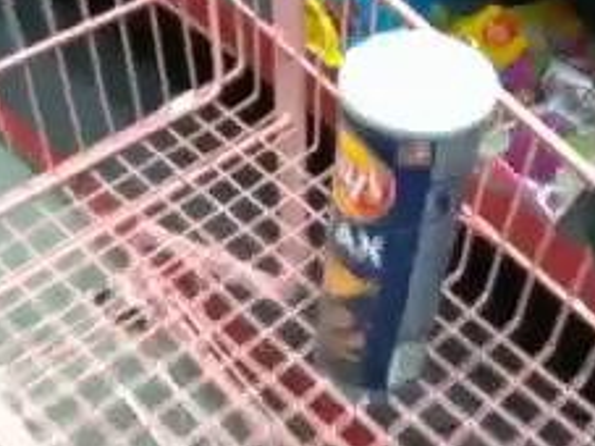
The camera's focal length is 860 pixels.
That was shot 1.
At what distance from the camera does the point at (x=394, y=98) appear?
36.2 centimetres
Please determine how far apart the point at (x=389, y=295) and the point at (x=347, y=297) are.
2.3 centimetres
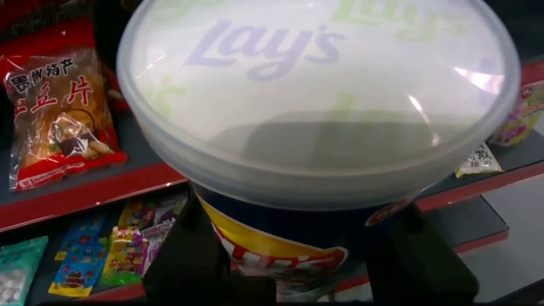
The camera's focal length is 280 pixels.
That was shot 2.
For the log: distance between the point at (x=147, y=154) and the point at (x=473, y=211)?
127.7 centimetres
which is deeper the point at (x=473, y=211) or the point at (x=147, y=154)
the point at (x=473, y=211)
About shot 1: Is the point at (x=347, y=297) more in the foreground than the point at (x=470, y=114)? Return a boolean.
false
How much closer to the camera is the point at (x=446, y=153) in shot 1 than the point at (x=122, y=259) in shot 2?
39.5 centimetres
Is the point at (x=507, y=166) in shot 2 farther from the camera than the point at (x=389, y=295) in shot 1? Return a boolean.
true
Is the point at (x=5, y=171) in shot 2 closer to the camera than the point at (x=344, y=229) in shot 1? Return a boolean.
false
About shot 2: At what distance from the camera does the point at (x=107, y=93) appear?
51.8 centimetres
